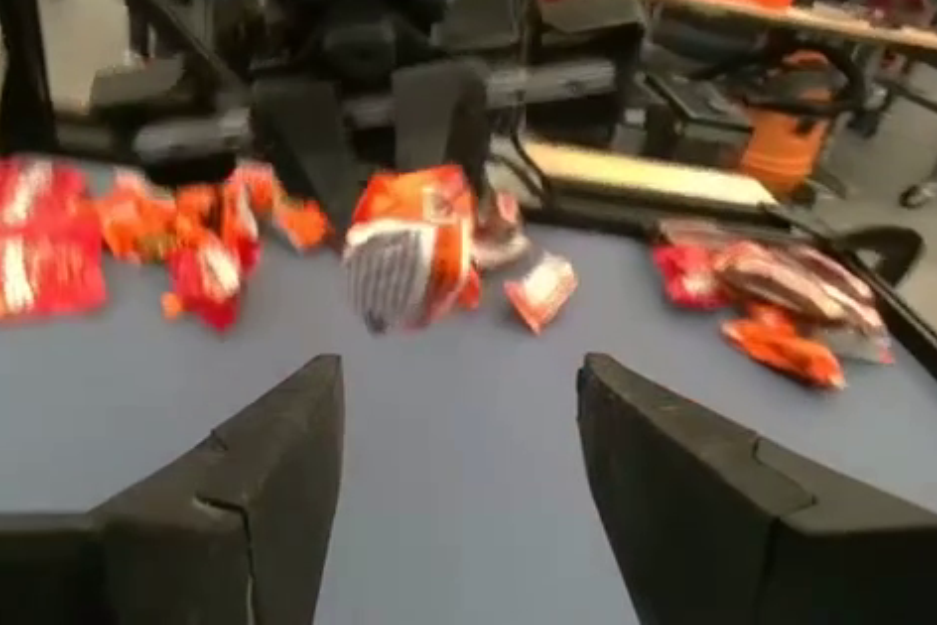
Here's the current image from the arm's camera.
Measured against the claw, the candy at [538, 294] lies right.
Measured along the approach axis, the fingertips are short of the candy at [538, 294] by three hundred twenty-one millimetres.
